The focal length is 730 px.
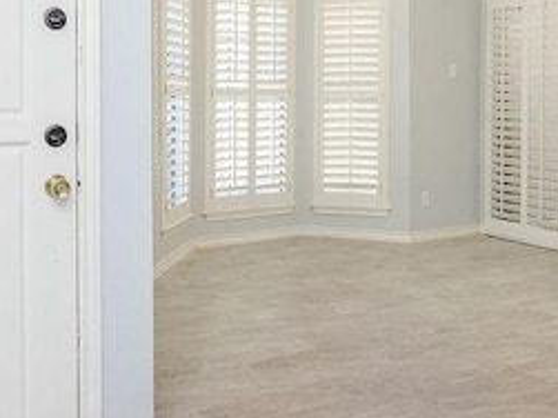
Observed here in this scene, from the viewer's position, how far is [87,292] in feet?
7.37

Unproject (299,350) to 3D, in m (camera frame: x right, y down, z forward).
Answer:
(0.09, 0.66, 3.65)

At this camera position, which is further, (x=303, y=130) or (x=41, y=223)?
(x=303, y=130)

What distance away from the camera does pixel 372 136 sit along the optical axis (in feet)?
19.9

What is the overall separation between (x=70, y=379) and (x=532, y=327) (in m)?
2.64

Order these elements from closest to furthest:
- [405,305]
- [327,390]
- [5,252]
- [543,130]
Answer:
[5,252] < [327,390] < [405,305] < [543,130]

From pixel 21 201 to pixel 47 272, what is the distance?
0.75ft

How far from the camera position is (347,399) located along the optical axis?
3090mm

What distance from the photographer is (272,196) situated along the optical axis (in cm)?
606

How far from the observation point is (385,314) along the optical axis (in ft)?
13.9

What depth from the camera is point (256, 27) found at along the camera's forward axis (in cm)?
575

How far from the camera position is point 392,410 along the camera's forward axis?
2992 mm

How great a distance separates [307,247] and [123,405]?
3.57m

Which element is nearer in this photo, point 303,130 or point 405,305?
point 405,305

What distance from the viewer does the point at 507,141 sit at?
20.2 feet

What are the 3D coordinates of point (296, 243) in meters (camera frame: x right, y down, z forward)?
(0.14, 0.26, 6.01)

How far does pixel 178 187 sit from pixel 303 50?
168 centimetres

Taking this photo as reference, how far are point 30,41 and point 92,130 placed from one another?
32 cm

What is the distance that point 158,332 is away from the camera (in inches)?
153

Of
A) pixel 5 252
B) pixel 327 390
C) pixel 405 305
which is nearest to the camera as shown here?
pixel 5 252

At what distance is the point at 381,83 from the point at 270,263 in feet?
5.89

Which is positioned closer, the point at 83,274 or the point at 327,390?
the point at 83,274

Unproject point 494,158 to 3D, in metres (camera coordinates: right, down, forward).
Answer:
(1.83, -0.44, 6.29)
